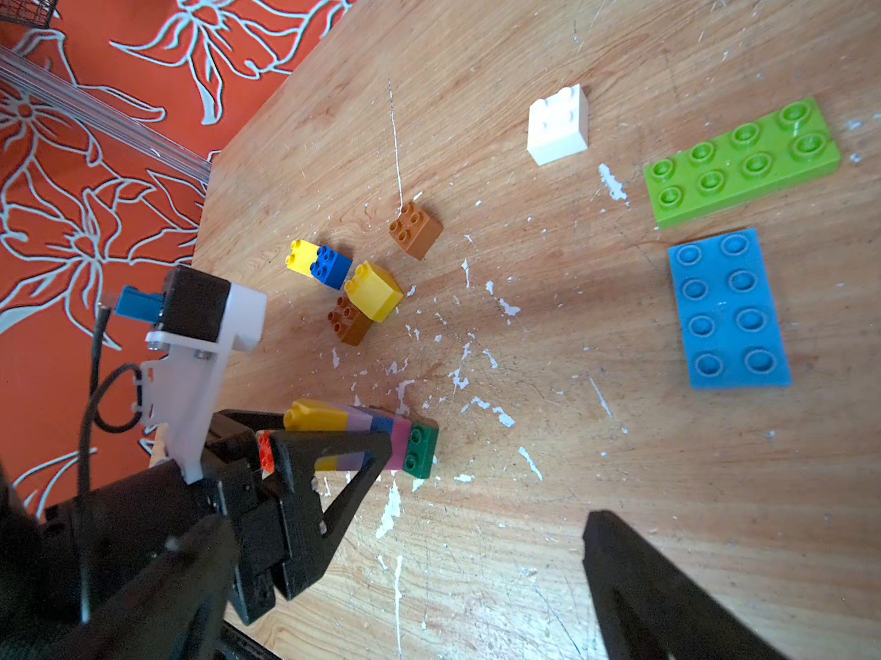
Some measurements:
Measure the gap from the fingertips to the light-blue studded plastic brick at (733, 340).
=> 0.157 m
